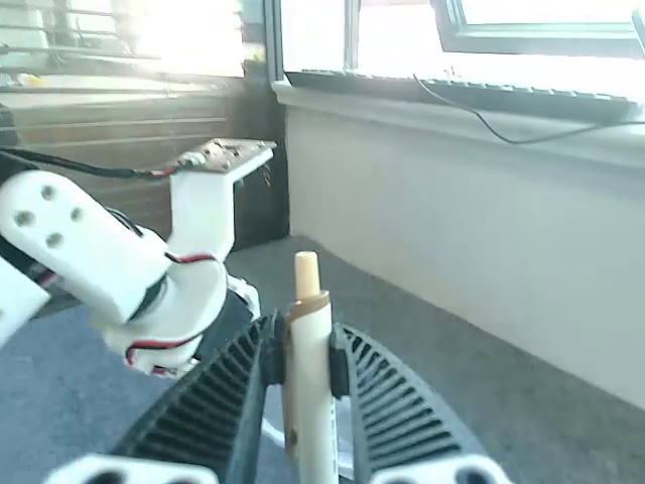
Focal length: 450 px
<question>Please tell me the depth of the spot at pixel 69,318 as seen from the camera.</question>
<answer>approx. 59.6 cm</answer>
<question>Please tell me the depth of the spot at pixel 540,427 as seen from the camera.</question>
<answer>approx. 44.3 cm</answer>
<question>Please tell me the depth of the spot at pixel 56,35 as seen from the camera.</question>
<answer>approx. 50.9 cm</answer>
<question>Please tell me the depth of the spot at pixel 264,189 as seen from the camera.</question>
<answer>approx. 77.3 cm</answer>
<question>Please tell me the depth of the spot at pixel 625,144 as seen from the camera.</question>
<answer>approx. 38.0 cm</answer>
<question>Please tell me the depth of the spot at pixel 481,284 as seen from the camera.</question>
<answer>approx. 56.9 cm</answer>
